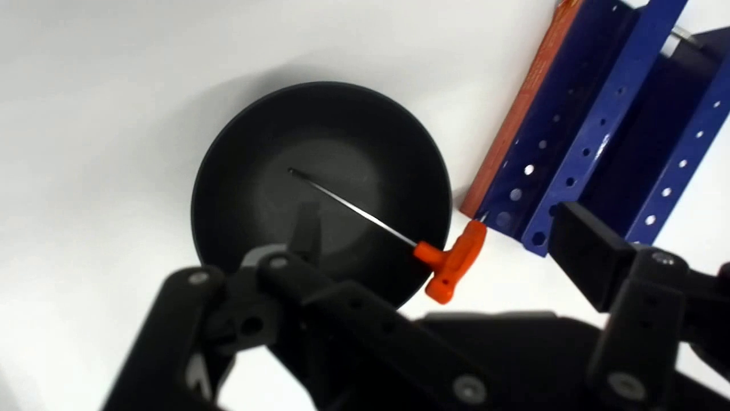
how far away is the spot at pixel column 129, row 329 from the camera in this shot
36.4 centimetres

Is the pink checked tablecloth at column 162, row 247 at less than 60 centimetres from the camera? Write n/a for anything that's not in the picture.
n/a

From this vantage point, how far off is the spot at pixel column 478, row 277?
39.3 centimetres

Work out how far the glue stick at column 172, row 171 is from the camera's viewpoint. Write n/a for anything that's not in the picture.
n/a

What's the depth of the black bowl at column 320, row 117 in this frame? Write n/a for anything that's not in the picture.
33.7 centimetres

